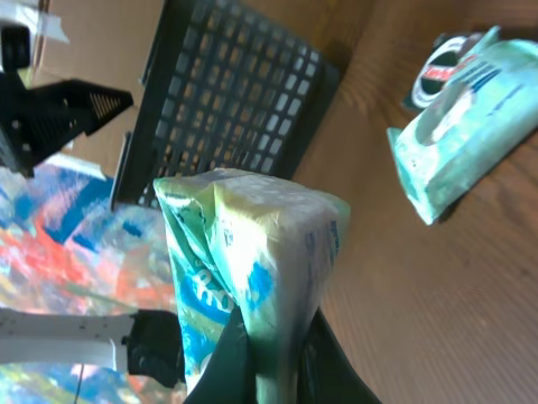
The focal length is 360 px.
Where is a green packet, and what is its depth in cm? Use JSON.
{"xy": [519, 76], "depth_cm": 19.6}
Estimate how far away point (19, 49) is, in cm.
34.6
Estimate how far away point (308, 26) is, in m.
0.863
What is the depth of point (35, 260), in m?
1.141
